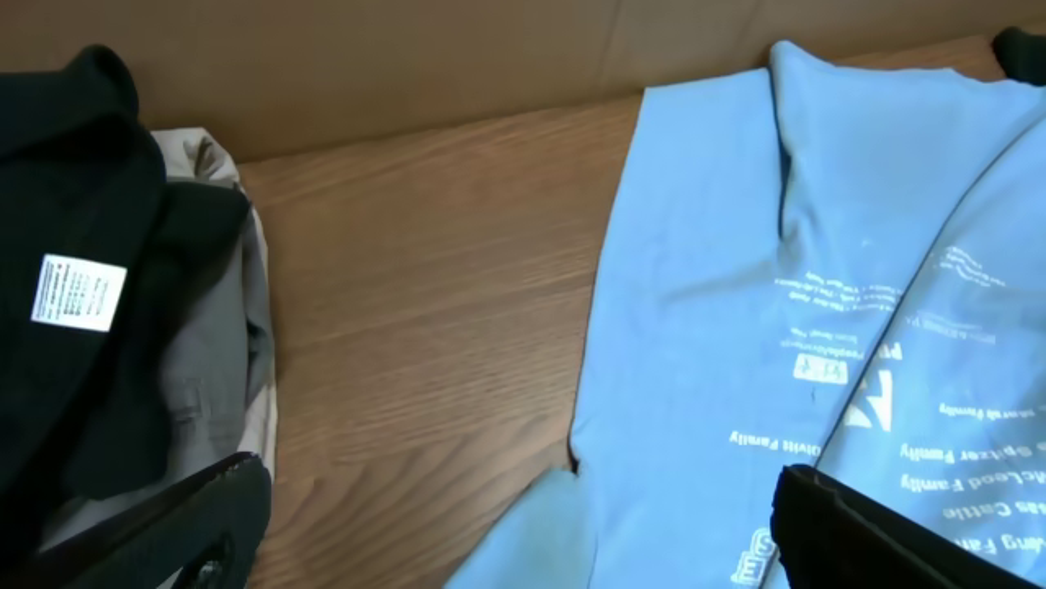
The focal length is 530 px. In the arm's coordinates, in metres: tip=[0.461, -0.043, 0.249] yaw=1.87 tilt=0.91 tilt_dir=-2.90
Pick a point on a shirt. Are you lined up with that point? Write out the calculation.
Shirt: at (523, 540)
Going straight down, the gripper lands at: (490, 532)
Offset right in the image ≈ 0.021 m
Offset up in the image ≈ -0.004 m
Image right, in the arm's axes = (cos(yaw), sin(yaw)) = (cos(1.87), sin(1.87)) = (-0.295, 0.956)
Image up, in the arm's axes = (-sin(yaw), cos(yaw)) = (-0.956, -0.295)
Move = offset right × image right + offset up × image up = 0.021 × (-0.295, 0.956) + (-0.004) × (-0.956, -0.295) = (-0.002, 0.021) m
Goal = tip + move = (0.461, -0.043) + (-0.002, 0.021) = (0.459, -0.022) m
Distance to move = √((-0.002)² + 0.021²) = 0.021 m
Lined up (within 0.02 m)? 0.021 ≥ 0.02, so no
